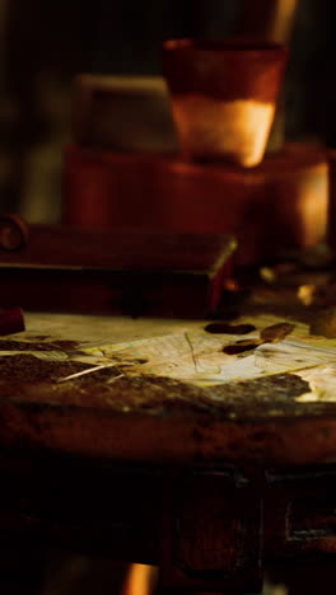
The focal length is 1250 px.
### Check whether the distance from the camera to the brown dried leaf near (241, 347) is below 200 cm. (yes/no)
yes

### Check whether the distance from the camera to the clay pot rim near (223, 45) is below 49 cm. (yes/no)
no

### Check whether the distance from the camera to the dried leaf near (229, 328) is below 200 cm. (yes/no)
yes

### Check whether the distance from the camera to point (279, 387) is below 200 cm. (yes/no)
yes

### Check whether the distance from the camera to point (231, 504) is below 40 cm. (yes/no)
no

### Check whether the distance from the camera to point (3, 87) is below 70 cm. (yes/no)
no

